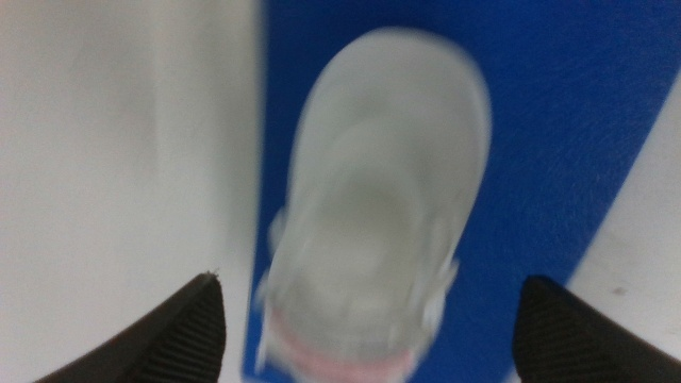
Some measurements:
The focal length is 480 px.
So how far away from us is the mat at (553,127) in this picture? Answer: The mat at (553,127) sits about 132 millimeters away.
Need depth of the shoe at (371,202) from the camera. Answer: I'd estimate 152 millimeters.
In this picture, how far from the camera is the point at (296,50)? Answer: Roughly 138 millimeters.
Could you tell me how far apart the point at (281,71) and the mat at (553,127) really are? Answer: Roughly 78 millimeters in a straight line.
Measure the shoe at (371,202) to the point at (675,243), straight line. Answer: Straight line: 88 millimeters.
